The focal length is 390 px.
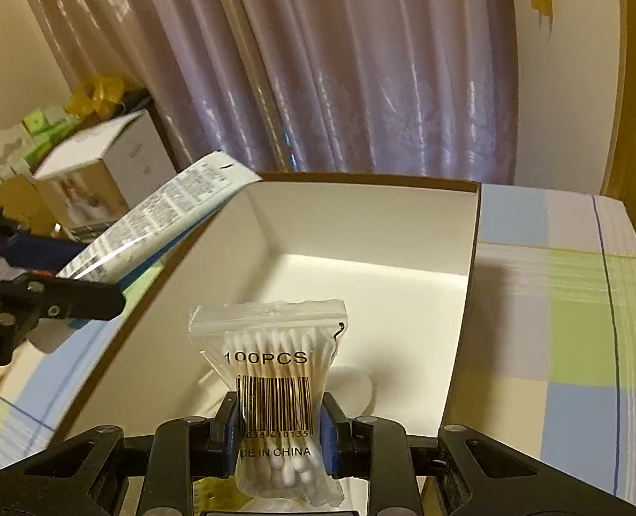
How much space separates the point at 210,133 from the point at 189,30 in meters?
0.447

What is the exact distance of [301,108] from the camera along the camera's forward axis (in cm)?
139.5

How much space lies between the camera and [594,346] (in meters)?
0.304

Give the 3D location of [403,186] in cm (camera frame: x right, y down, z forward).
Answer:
(7.7, -6.5, 34.8)

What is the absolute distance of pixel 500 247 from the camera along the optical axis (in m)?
0.415

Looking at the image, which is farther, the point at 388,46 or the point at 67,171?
the point at 388,46

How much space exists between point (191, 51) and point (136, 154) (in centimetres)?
103.7

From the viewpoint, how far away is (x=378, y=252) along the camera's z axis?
0.416 meters

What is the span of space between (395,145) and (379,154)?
0.257 ft

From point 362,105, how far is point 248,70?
0.419 meters

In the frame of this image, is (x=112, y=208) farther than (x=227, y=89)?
No

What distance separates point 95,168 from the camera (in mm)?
405

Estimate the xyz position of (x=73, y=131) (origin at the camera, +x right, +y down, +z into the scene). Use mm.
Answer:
(-754, -428, 1054)

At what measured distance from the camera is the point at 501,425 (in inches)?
10.92

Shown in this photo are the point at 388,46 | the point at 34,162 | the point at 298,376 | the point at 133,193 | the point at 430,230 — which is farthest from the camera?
the point at 388,46

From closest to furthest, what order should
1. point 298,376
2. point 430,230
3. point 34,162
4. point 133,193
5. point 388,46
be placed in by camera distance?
point 298,376
point 430,230
point 133,193
point 34,162
point 388,46

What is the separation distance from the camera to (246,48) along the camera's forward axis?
123.1cm

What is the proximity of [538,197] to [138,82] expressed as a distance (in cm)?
155.2

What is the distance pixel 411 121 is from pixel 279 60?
1.674 feet

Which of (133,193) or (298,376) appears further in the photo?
(133,193)

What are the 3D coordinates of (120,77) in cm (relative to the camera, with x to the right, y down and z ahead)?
(-80.9, -79.9, 143.7)

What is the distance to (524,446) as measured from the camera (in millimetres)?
260

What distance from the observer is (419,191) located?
34.5 centimetres
